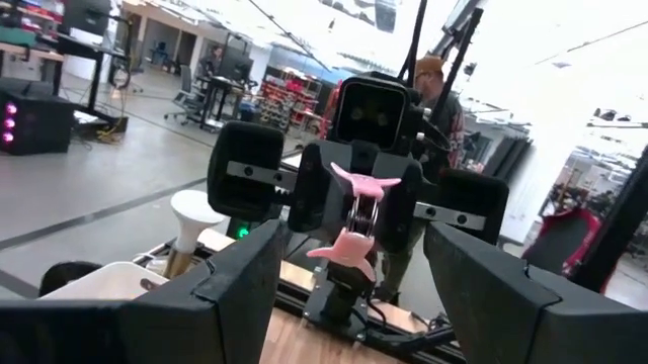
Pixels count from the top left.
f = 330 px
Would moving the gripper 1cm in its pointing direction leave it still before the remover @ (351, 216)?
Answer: Yes
